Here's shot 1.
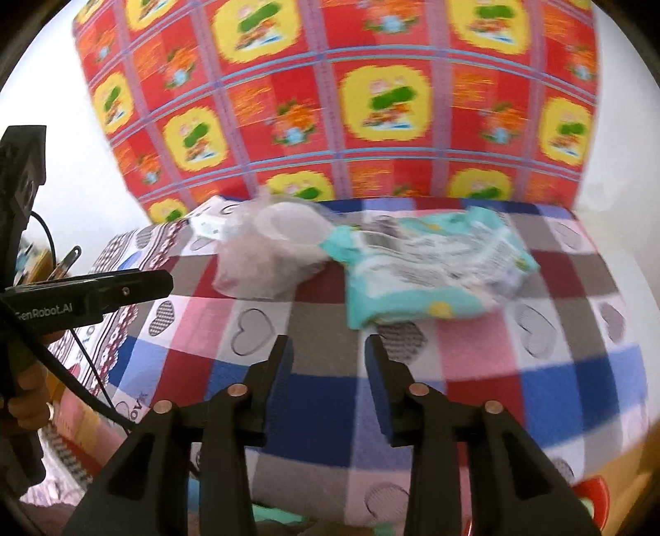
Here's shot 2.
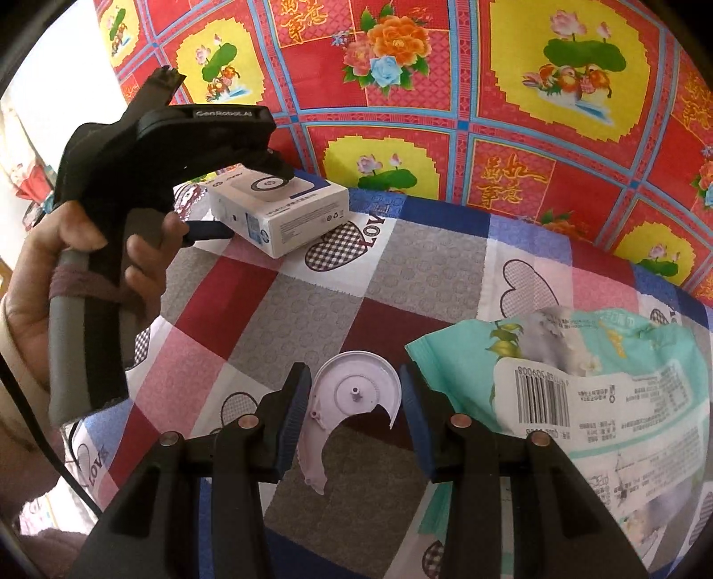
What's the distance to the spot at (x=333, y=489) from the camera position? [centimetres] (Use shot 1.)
Roughly 14.1 cm
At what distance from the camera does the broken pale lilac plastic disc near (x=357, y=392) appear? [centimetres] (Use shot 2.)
Roughly 12.1 cm
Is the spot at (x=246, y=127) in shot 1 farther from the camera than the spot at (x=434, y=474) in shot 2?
Yes
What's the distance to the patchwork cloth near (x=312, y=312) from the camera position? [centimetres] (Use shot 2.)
Roughly 18.2 cm
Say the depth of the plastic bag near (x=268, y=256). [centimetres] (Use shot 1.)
Roughly 24.0 cm
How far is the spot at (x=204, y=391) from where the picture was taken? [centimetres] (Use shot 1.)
Roughly 21.2 cm
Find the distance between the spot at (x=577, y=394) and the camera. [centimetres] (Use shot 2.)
Roughly 9.7 cm
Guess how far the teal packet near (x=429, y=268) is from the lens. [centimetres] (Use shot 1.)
Roughly 22.4 cm
